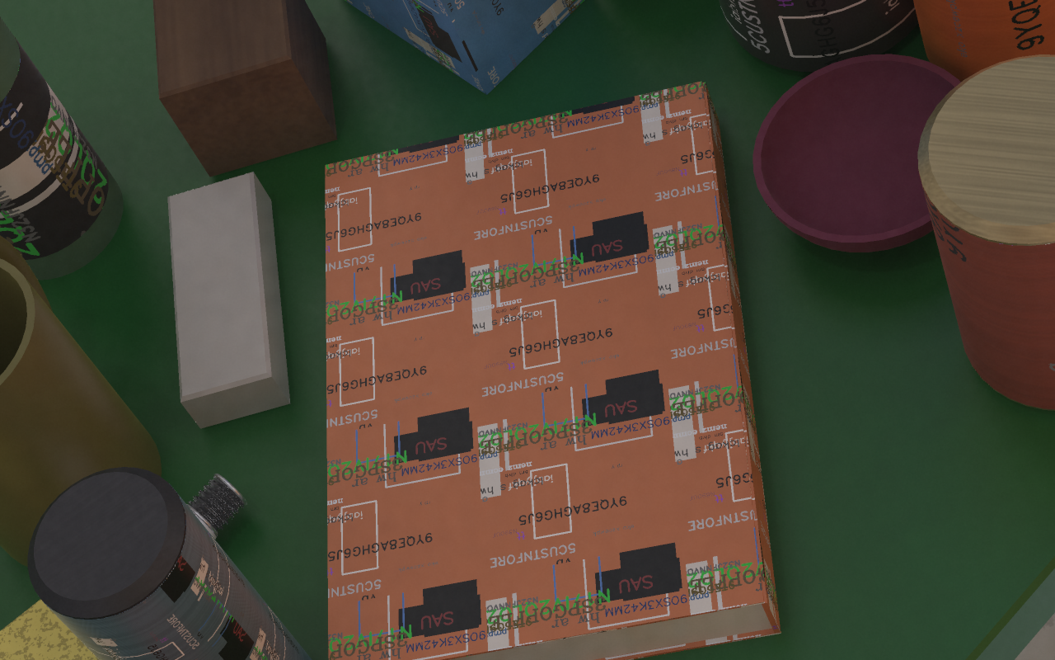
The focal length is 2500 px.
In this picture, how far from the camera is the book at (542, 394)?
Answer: 893 mm
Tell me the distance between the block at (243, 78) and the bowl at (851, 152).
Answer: 239 mm
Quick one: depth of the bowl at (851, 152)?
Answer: 938 mm
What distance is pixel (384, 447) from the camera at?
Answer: 900 mm
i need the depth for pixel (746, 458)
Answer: 855 mm
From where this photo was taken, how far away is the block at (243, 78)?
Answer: 980 mm
